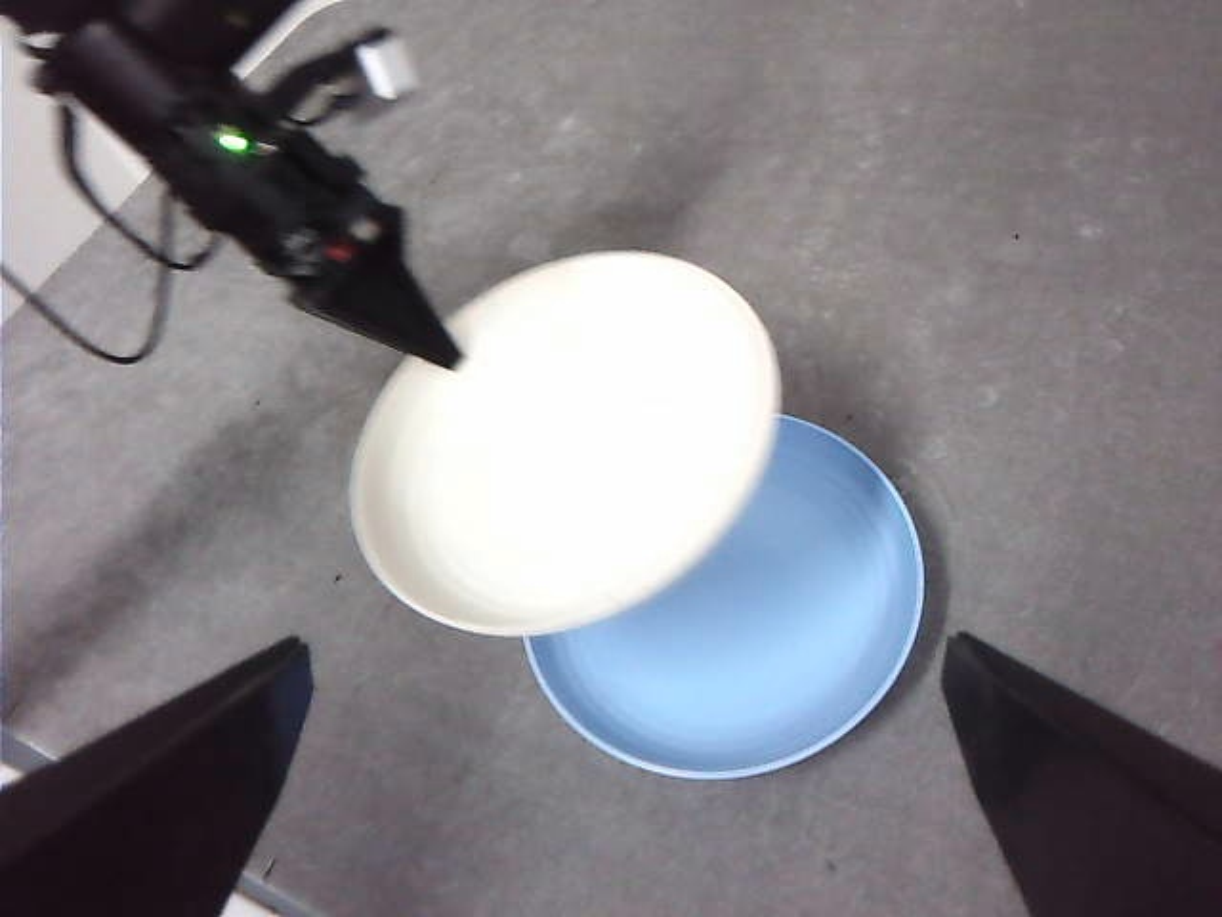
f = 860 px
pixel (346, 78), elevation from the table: 23.2cm
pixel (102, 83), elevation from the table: 27.0cm
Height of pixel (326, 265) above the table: 18.7cm
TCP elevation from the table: 28.8cm
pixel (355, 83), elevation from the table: 22.9cm
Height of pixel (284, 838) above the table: 0.0cm
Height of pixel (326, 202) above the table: 20.4cm
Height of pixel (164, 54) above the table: 26.9cm
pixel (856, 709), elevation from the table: 1.8cm
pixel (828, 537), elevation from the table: 0.0cm
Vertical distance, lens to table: 40.3cm
